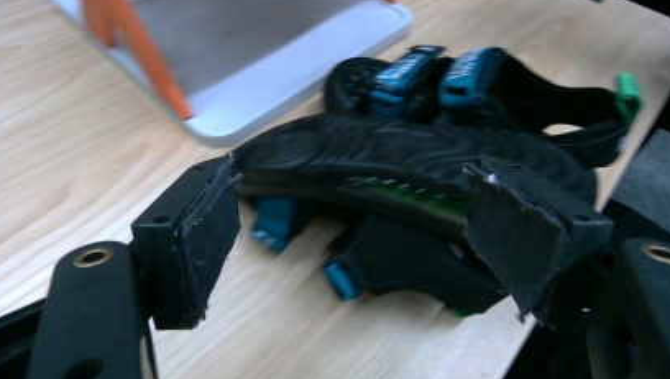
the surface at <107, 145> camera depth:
242 millimetres
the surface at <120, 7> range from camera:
209 millimetres
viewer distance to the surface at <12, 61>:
280 millimetres
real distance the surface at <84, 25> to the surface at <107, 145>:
128 millimetres
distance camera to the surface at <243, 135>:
252 millimetres
